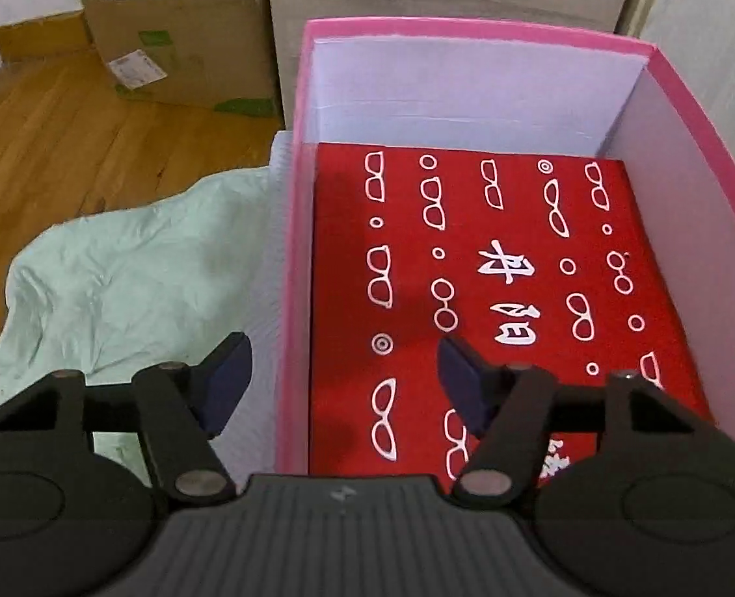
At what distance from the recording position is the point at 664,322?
0.773 ft

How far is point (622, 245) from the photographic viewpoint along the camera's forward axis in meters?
0.258

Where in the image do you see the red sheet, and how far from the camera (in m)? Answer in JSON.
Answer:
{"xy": [503, 283], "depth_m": 0.241}

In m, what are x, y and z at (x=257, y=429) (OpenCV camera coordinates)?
(-0.048, 0.060, 0.210)

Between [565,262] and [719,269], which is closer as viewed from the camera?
[719,269]

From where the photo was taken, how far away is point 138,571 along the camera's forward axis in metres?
0.044

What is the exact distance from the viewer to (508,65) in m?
0.238

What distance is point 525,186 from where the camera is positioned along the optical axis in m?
0.268

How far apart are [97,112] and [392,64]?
0.862 metres

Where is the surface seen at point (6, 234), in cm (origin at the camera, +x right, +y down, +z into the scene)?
(-64.2, -9.1, 68.7)

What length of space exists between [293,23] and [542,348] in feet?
1.745

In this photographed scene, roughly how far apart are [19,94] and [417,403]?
1203 millimetres

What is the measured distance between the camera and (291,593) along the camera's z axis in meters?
0.045

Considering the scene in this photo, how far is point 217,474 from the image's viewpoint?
2.54 inches

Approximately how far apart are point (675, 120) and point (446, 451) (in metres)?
0.214

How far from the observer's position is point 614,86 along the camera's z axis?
0.248 metres

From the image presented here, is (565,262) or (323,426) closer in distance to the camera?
(323,426)

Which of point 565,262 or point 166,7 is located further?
point 166,7
